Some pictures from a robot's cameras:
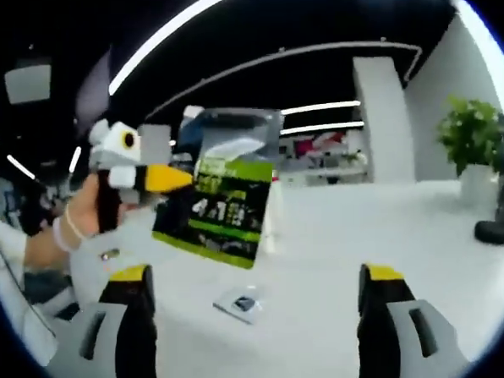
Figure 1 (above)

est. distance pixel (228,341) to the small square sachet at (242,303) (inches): 2.3
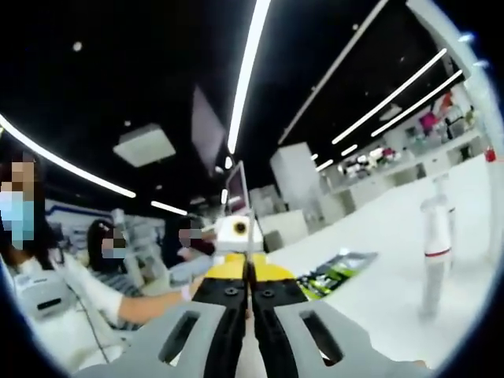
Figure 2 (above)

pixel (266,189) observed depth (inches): 213.0
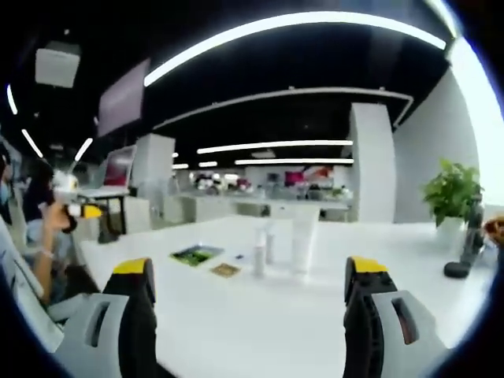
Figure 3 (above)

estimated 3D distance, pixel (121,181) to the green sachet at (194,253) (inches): 23.1
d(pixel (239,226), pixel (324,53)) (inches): 95.0
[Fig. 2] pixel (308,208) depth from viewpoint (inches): 166.5
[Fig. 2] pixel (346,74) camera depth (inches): 92.3
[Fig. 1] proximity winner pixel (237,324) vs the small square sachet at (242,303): pixel (237,324)
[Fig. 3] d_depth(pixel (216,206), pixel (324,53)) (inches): 60.8
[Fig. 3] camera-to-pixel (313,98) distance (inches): 104.7
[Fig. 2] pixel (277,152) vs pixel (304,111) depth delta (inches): 57.4
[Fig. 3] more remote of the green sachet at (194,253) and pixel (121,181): pixel (121,181)
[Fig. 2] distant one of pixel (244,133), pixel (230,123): pixel (244,133)
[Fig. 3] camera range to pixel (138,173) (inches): 154.4
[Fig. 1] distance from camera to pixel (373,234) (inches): 11.8
